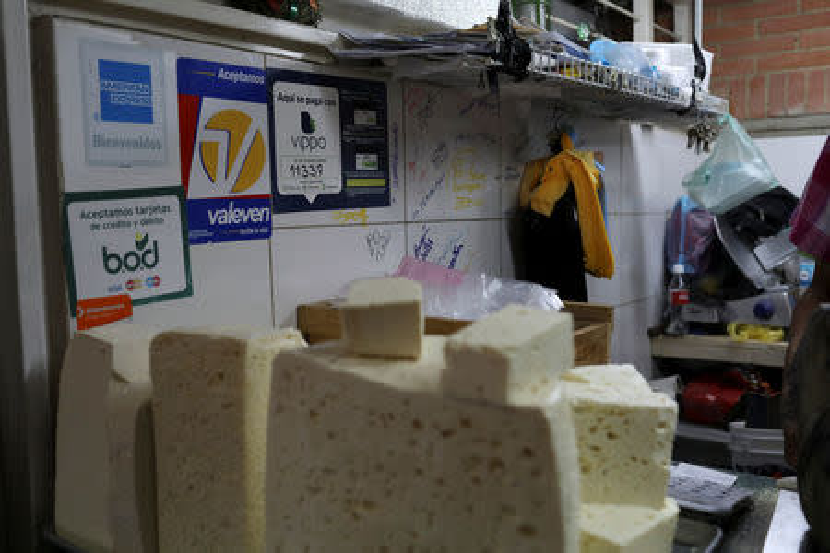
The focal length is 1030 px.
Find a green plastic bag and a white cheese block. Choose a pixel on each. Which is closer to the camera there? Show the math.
Green plastic bag: at (731, 172), depth: about 245.2 cm
White cheese block: at (620, 435), depth: about 119.5 cm
Compare the depths: 119.5 < 245.2
Closer to the camera: white cheese block
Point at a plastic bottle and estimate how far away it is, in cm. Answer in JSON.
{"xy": [677, 301], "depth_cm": 261.3}
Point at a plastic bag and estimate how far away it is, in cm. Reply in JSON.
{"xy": [473, 292], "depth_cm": 168.2}
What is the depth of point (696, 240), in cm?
261.6
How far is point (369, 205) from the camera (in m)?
1.754
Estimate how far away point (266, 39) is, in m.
1.580
